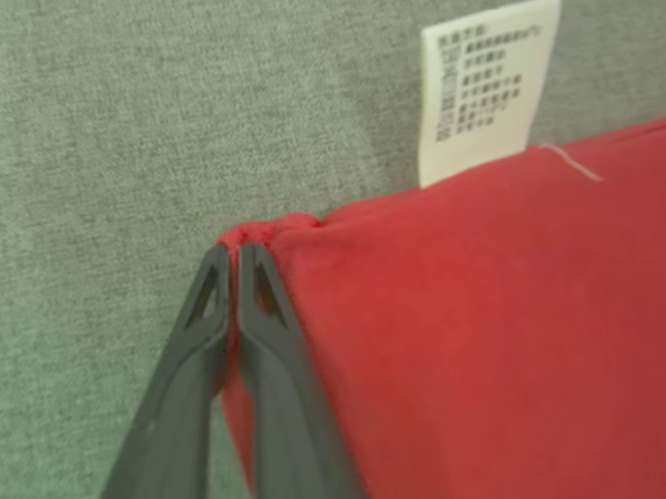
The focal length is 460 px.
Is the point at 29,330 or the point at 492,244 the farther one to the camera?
the point at 492,244

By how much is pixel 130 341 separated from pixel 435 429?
0.067 metres

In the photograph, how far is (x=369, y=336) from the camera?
9.9 centimetres

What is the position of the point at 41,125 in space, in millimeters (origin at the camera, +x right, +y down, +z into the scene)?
(-68, -29, 94)

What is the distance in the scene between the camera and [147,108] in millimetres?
101

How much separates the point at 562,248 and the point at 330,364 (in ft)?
0.193

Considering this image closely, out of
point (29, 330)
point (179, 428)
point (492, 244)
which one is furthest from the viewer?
point (492, 244)

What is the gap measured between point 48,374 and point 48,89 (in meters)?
0.067

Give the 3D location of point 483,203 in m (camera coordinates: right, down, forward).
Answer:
(0.033, -0.010, 0.111)

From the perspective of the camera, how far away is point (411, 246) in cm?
10.6

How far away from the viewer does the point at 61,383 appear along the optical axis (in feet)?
0.290

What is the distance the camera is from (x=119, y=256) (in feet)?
0.311

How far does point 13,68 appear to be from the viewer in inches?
3.71

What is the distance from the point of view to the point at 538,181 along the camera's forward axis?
0.116 m

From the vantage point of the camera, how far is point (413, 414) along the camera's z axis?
9.9 centimetres

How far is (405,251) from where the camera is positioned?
105mm

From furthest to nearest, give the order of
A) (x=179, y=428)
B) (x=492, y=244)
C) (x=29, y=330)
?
(x=492, y=244), (x=29, y=330), (x=179, y=428)

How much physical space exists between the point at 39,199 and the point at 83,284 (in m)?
0.022

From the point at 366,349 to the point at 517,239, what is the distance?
0.042m

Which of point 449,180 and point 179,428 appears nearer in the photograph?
point 179,428

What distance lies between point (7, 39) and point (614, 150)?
0.497 ft

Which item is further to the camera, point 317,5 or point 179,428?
point 317,5

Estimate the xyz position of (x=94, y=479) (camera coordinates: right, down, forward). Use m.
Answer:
(-0.051, 0.050, 0.088)
